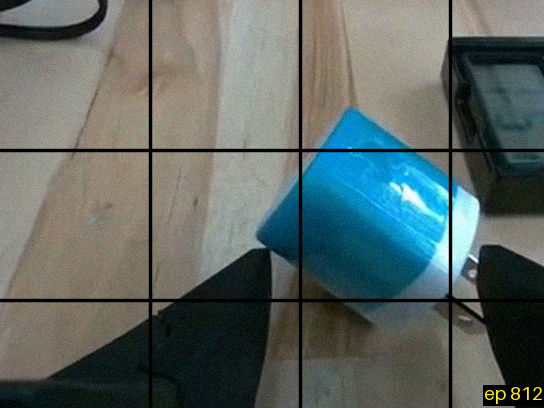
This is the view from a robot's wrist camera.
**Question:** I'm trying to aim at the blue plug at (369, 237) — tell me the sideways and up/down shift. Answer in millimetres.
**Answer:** left: 5 mm, up: 15 mm

